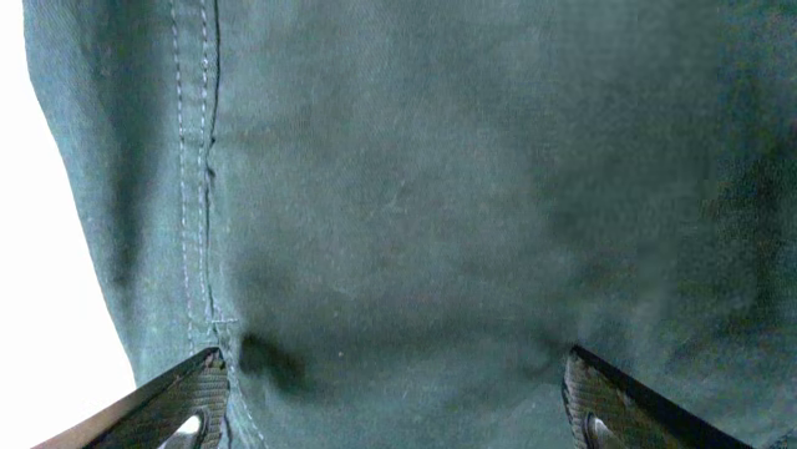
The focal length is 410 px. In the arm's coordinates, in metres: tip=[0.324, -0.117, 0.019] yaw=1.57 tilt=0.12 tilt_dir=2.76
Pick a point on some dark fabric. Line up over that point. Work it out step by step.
Dark fabric: at (414, 191)
Going straight down, the gripper lands at: (393, 341)
Error right in the image ≈ 0.005 m
Error up in the image ≈ 0.039 m
Image right, in the arm's axes = (cos(yaw), sin(yaw)) = (cos(1.57), sin(1.57)) = (0.001, 1.000)
Image up, in the arm's axes = (-sin(yaw), cos(yaw)) = (-1.000, 0.001)
Move = error right × image right + error up × image up = 0.005 × (0.001, 1.000) + 0.039 × (-1.000, 0.001) = (-0.039, 0.005) m
Goal = tip + move = (0.324, -0.117) + (-0.039, 0.005) = (0.285, -0.112) m
Length of the move = √((-0.039)² + 0.005²) = 0.039 m
Lined up already (within 0.02 m)? 0.039 ≥ 0.02, so no
